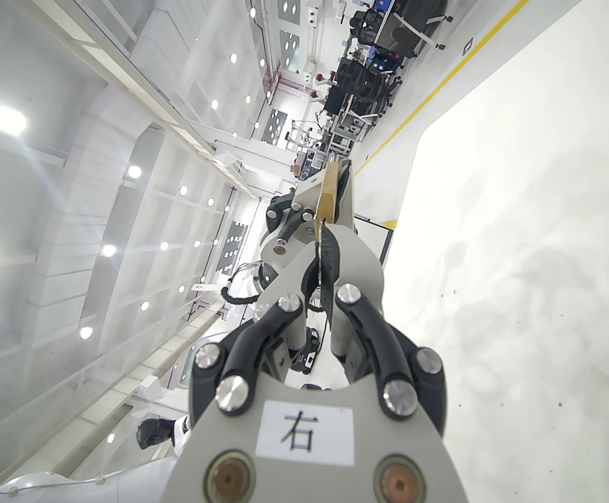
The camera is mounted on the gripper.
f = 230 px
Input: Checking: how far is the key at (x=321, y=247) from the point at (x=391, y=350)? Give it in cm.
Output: approx. 6.2 centimetres
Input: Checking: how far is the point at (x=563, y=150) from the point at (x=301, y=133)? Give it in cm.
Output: approx. 656.8 centimetres
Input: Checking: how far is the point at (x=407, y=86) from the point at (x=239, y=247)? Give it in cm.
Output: approx. 516.6 centimetres
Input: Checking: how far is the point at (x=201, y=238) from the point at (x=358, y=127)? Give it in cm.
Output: approx. 466.4 centimetres
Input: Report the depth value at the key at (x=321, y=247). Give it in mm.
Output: approx. 120 millimetres
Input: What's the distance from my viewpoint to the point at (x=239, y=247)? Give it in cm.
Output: approx. 630.5 centimetres
